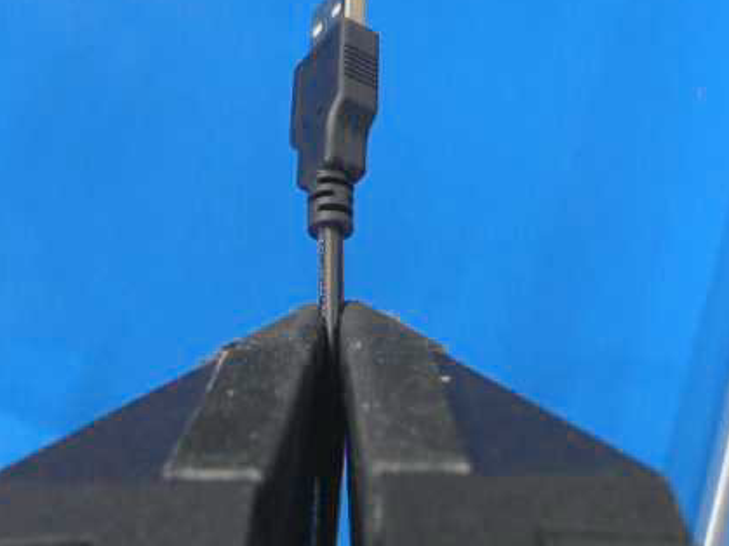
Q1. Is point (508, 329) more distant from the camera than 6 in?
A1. Yep.

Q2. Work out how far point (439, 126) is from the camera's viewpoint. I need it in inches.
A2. 10.9 in.

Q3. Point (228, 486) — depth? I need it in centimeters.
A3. 9.0 cm.

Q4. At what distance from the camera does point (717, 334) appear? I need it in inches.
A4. 10.3 in.

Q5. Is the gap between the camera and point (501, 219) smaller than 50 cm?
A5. Yep.

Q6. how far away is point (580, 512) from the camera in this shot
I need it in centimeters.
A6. 8.6 cm.

